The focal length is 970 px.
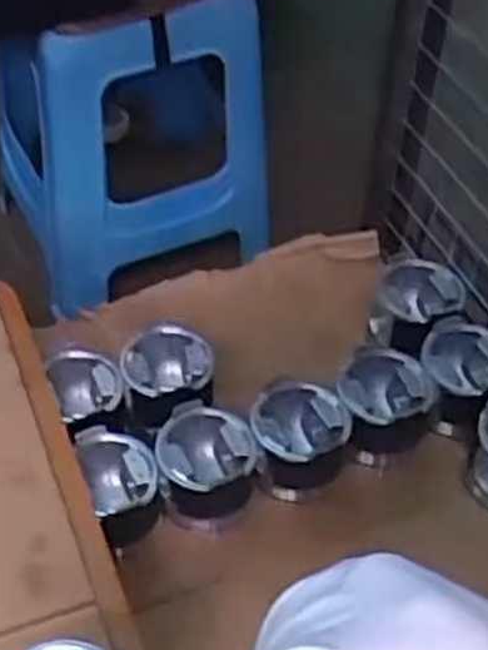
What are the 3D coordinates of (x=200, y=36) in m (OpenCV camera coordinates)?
(-0.053, -0.345, 1.194)

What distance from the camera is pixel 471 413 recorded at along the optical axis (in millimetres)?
1022

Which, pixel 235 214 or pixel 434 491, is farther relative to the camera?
pixel 235 214

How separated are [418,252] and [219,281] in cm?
24.3

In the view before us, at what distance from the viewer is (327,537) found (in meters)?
1.04

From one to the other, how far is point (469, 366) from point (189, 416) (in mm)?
308

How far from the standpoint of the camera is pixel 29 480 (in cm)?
85.0

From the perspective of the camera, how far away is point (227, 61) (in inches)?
48.42

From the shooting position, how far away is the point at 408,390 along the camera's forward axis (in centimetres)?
101.1

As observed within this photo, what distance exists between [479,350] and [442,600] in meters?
0.86

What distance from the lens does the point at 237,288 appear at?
4.050ft

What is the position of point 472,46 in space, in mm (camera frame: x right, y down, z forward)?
(240, -292, 1062)

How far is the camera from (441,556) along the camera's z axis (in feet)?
3.56

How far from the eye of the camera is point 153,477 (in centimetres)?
91.2

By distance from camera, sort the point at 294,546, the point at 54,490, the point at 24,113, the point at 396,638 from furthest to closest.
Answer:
the point at 24,113
the point at 294,546
the point at 54,490
the point at 396,638

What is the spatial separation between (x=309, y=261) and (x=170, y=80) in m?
0.28

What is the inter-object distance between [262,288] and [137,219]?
0.689 ft

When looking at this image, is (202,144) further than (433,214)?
Yes

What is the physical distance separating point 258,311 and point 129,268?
228 millimetres

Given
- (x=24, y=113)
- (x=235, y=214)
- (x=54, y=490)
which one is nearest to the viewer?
(x=54, y=490)

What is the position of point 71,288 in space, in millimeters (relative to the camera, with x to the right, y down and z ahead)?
(-252, -53, 1416)

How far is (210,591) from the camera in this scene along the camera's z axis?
918 millimetres

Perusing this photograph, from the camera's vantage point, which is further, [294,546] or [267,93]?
[267,93]
